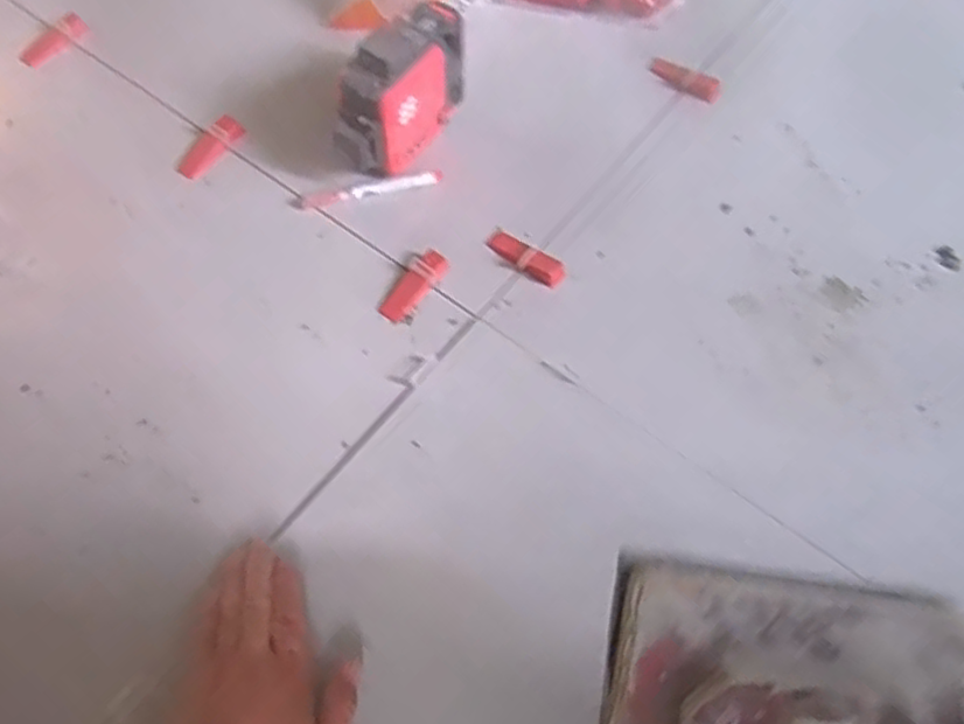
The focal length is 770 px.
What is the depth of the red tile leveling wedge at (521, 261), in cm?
68.5
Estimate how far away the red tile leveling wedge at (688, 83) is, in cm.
79.4
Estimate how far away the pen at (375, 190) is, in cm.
71.3
